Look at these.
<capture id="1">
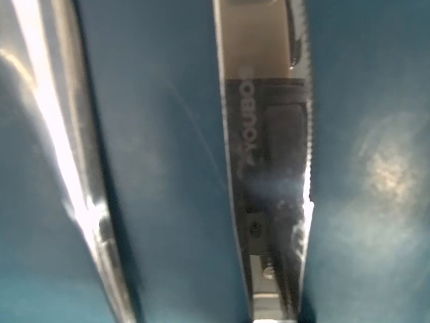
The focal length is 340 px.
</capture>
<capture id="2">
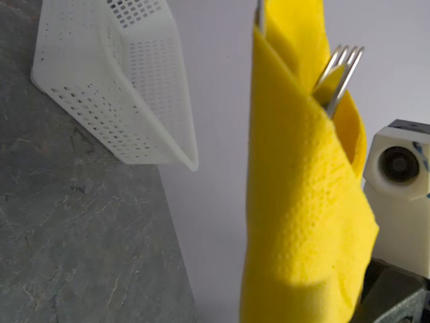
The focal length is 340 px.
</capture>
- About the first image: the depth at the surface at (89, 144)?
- 2.6 inches, roughly.
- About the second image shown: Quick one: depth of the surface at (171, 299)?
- Somewhere near 22.8 inches.
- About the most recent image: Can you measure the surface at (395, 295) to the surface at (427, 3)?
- Around 28.4 inches.
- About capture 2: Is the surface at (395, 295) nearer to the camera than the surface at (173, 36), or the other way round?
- Going with the surface at (395, 295).
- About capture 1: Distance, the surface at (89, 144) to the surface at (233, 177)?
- approx 1.0 inches
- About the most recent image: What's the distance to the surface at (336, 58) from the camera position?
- The camera is 4.1 inches from the surface at (336, 58).
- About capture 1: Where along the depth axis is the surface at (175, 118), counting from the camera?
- The depth is 2.4 inches.
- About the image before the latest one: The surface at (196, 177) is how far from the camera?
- Somewhere near 2.6 inches.
